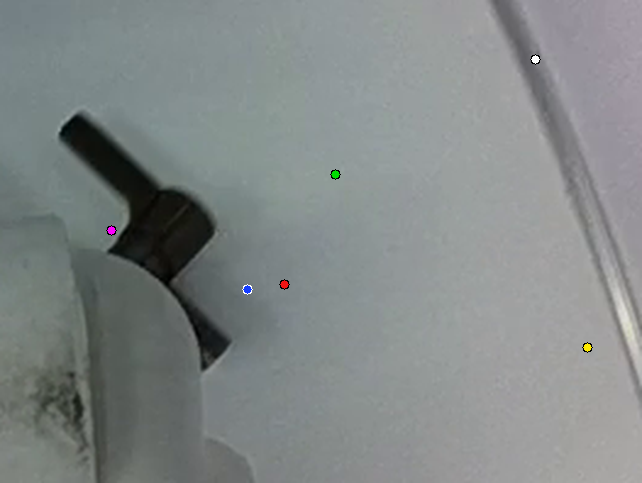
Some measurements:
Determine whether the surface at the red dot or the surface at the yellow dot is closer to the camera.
The surface at the red dot, by the look of it.
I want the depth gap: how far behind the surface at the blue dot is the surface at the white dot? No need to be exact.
0.17 meters, approximately.
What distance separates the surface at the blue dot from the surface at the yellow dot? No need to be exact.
Looks like 0.23 meters.
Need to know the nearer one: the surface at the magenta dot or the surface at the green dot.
the surface at the magenta dot
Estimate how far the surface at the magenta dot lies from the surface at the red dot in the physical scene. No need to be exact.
About 0.09 meters apart.
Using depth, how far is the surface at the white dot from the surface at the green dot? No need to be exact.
About 0.21 meters apart.
